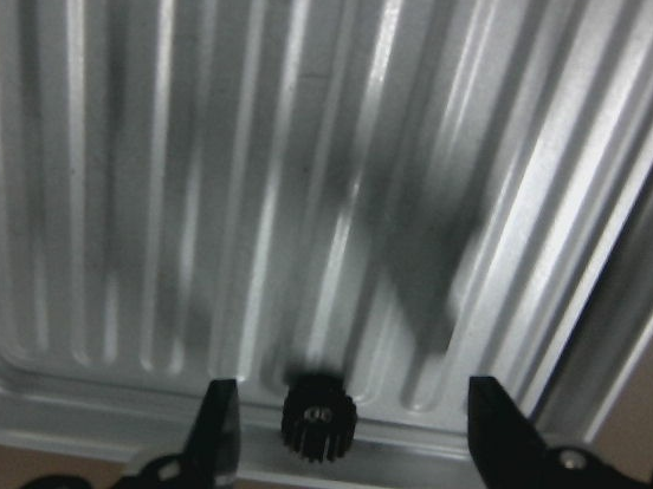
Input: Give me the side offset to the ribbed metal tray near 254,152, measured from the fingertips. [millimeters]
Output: Just about 26 millimeters to the left.
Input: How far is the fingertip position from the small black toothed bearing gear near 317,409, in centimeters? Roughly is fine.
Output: Something like 1 centimeter.
